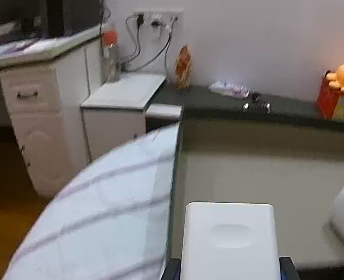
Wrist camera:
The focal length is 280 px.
**What distance is there between point (145, 58) and the white plug adapter @ (230, 266)?**
56 inches

**If you measured from the camera, how much farther would the quilt @ (88, 239) be than the white plug adapter @ (230, 266)?**
6 inches

**I want the one farther from the camera, point (326, 51) or point (50, 240).**
Point (326, 51)

**Given point (319, 274) and point (65, 166), return the one farther from the camera.**
Point (65, 166)

**Quick one: point (145, 58) or point (301, 159), which is farther out from the camera?**
Point (145, 58)

**depth of point (190, 219)**
4 inches

